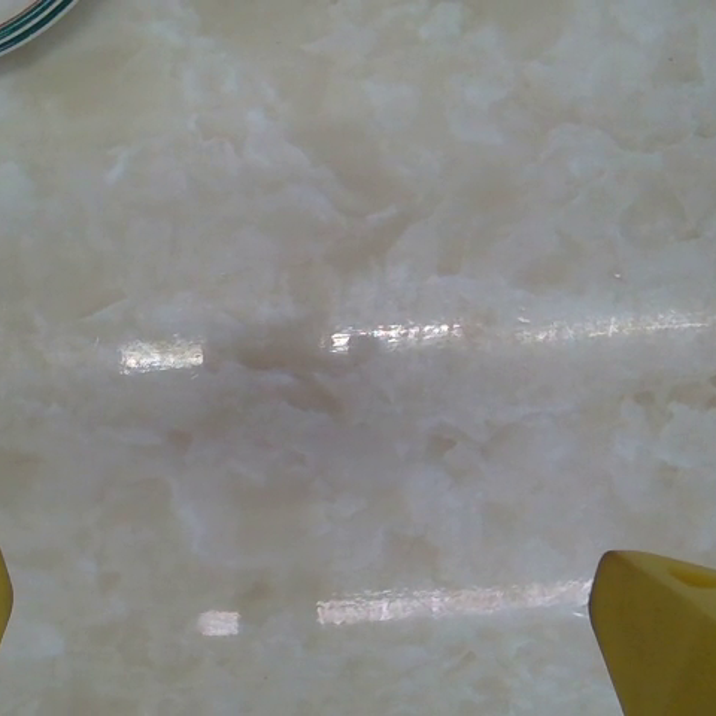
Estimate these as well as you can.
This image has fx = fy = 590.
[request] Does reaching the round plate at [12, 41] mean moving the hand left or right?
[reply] Confirmed: left.
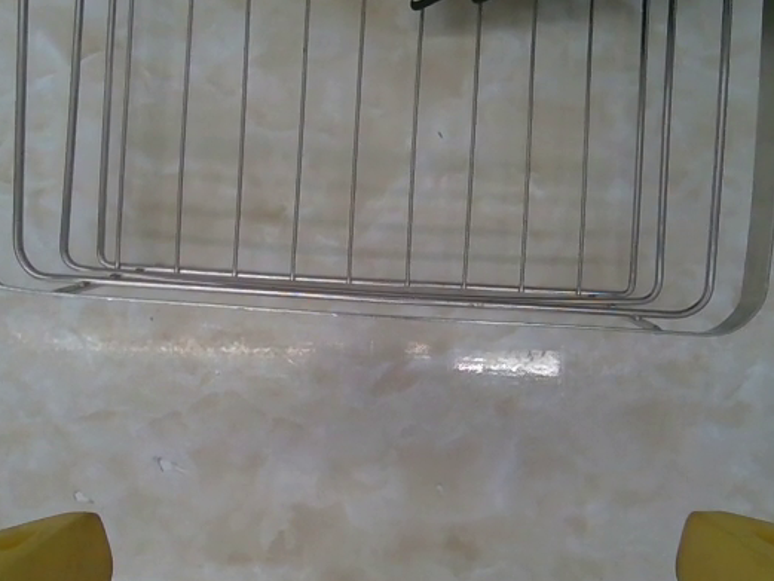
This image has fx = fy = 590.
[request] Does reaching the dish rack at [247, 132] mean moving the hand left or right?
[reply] Confirmed: left.
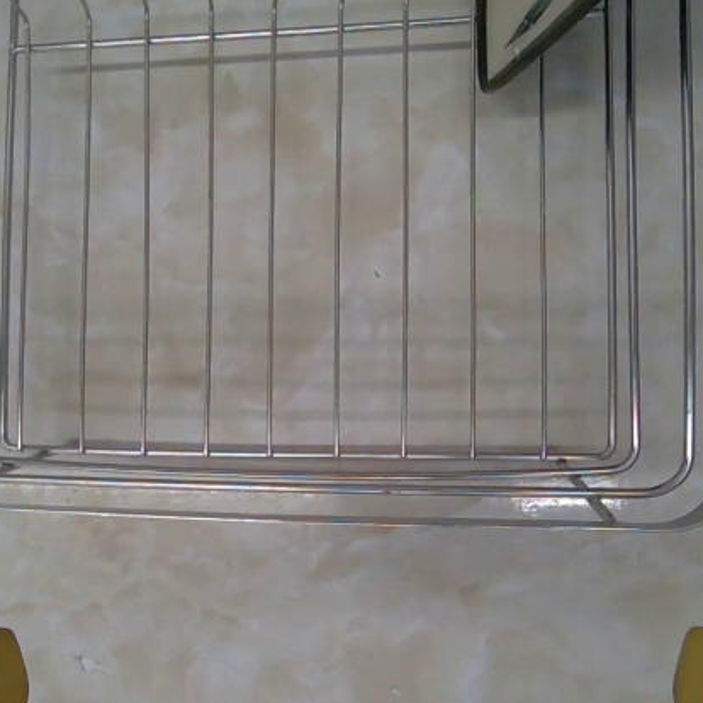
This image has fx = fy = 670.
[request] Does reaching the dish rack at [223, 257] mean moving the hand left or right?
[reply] Confirmed: left.
